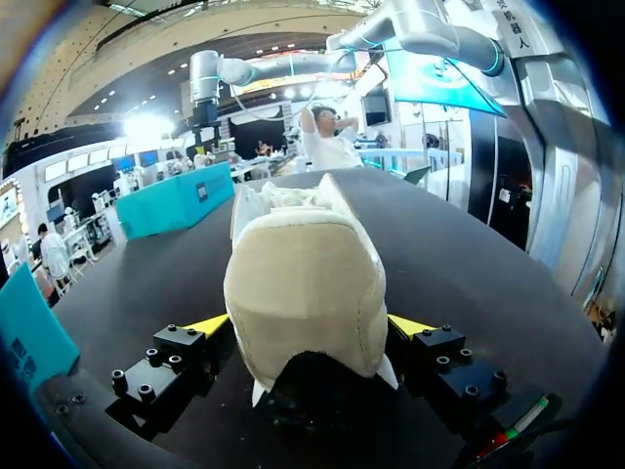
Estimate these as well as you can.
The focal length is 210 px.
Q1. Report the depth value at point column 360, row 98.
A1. I'd estimate 478.6 centimetres.

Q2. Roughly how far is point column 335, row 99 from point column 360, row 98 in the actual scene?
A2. I get 76.4 centimetres.

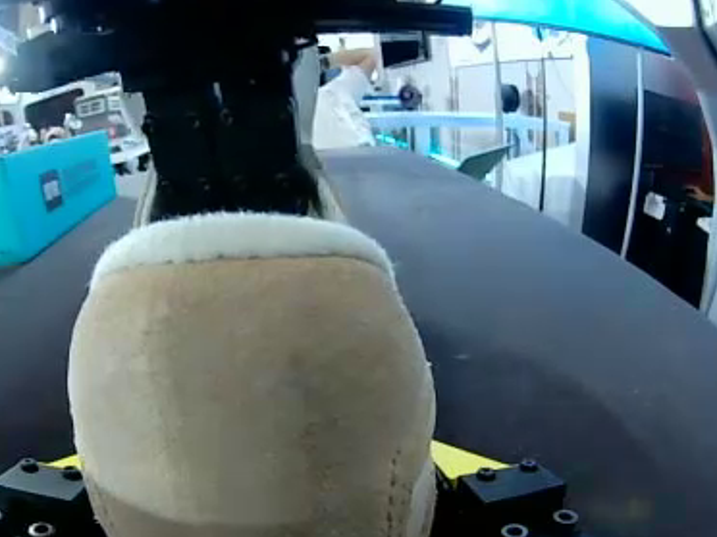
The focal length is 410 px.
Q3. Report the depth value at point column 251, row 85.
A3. I'd estimate 9.3 centimetres.

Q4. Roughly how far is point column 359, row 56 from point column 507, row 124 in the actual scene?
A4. I get 117.5 centimetres.

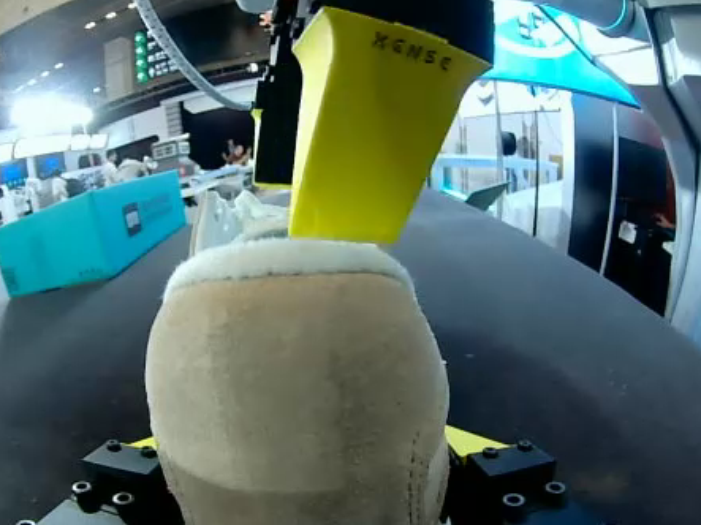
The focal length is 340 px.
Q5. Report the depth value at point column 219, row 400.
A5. I'd estimate 5.0 centimetres.

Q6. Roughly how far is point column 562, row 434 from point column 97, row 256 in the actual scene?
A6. I get 57.0 centimetres.

